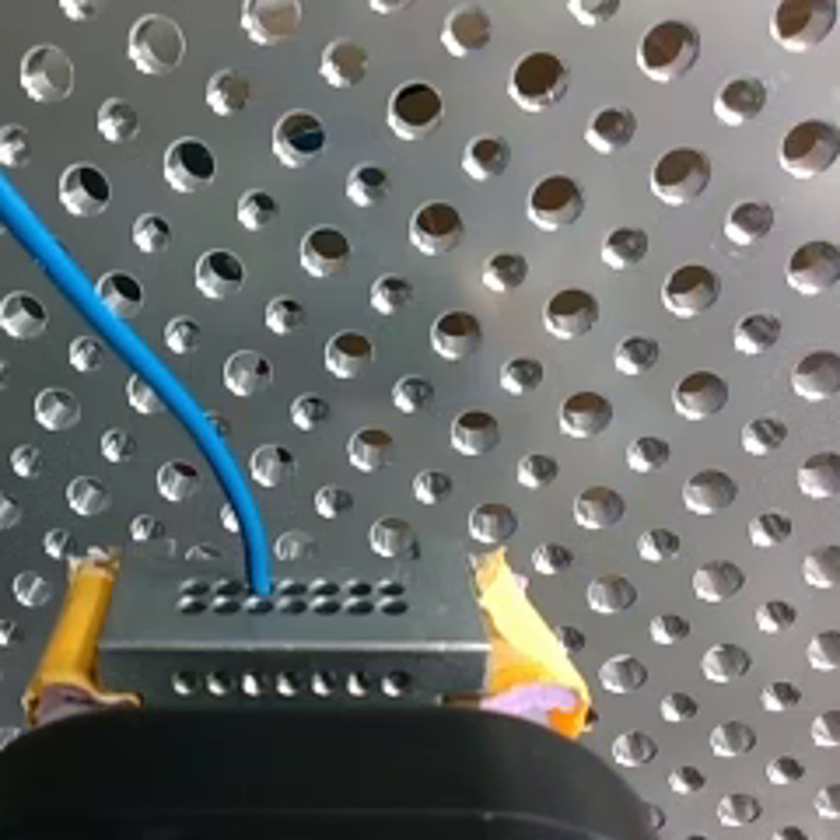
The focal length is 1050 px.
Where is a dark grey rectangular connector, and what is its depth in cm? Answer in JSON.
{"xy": [372, 638], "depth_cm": 11.0}
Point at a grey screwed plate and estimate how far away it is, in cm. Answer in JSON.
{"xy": [551, 257], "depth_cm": 18.5}
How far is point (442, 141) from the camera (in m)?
0.179
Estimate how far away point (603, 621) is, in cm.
21.6
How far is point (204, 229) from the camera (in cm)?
19.1
